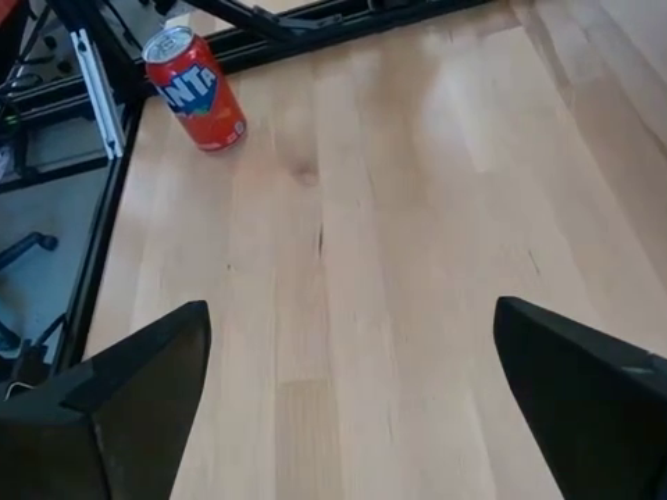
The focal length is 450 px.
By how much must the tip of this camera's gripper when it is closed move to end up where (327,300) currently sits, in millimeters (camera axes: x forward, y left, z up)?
(262, 10, -23)

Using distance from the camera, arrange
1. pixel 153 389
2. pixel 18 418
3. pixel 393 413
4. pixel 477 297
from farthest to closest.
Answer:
pixel 477 297 → pixel 393 413 → pixel 153 389 → pixel 18 418

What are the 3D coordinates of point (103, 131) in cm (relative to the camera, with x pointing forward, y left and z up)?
(54.0, 28.3, 14.6)

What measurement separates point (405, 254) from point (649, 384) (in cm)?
31.0

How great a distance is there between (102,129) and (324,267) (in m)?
0.360

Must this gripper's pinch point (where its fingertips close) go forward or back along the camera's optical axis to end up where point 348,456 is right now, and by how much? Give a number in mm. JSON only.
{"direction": "forward", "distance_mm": 196}

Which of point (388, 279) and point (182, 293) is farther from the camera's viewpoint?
point (182, 293)

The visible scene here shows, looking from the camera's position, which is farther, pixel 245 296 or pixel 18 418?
pixel 245 296

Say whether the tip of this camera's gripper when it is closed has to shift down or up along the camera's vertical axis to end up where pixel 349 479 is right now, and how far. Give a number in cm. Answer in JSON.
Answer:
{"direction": "down", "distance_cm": 13.3}

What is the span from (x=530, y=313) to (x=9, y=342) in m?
1.790

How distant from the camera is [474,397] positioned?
0.308 m

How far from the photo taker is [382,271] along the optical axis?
1.230 ft

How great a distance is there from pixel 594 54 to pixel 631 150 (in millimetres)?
129

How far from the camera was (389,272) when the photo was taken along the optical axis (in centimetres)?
37.3

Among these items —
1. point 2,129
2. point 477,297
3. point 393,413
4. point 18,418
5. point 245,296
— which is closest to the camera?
point 18,418

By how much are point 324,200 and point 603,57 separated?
0.991 ft

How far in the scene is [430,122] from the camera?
1.480 feet

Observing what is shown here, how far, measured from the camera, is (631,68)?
0.430 meters

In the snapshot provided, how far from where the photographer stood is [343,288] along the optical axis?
0.375 m

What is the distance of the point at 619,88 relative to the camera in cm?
42.1

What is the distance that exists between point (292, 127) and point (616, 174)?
30.8cm

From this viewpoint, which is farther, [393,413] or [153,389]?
[393,413]

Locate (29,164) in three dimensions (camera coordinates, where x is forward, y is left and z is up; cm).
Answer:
(200.9, 140.6, 39.6)

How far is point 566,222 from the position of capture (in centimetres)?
36.1

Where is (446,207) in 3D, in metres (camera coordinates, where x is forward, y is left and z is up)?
(0.394, -0.097, 0.036)

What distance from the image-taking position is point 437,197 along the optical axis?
40.2cm

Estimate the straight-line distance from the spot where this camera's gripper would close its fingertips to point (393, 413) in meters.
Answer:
0.228
